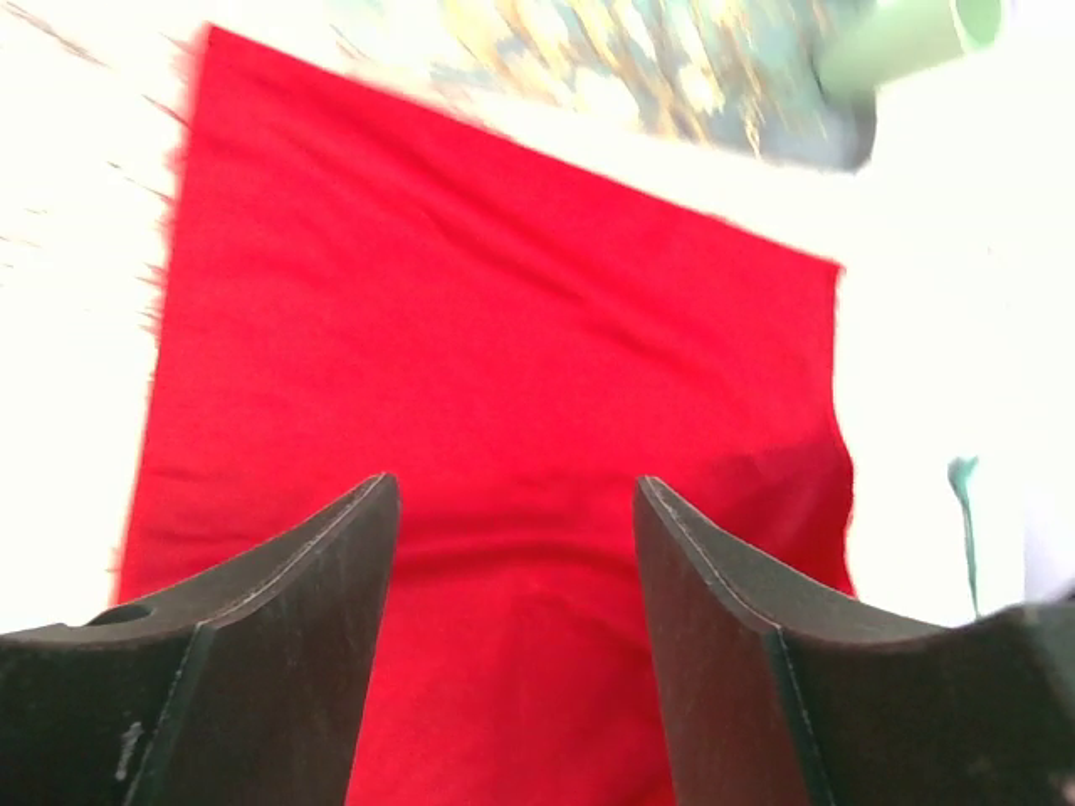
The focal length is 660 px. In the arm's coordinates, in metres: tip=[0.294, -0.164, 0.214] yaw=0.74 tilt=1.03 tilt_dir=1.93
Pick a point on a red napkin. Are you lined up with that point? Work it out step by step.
Red napkin: pixel (415, 298)
Where the gripper would land if it went straight down: (319, 467)
Gap right in the picture ≈ 0.048 m
Gap up in the picture ≈ 0.088 m
Picture right, in the arm's axes = (cos(yaw), sin(yaw)) = (cos(0.74), sin(0.74)) = (0.738, 0.674)
Picture up, in the arm's axes = (-sin(yaw), cos(yaw)) = (-0.674, 0.738)
Move = gap right * picture right + gap up * picture up = 0.048 * (0.738, 0.674) + 0.088 * (-0.674, 0.738) = (-0.024, 0.097) m
Goal = tip + move = (0.294, -0.164) + (-0.024, 0.097) = (0.270, -0.067) m
Length of the move = sqrt((-0.024)^2 + 0.097^2) = 0.100 m
Lined up (within 0.02 m)? 0.100 >= 0.02, so no
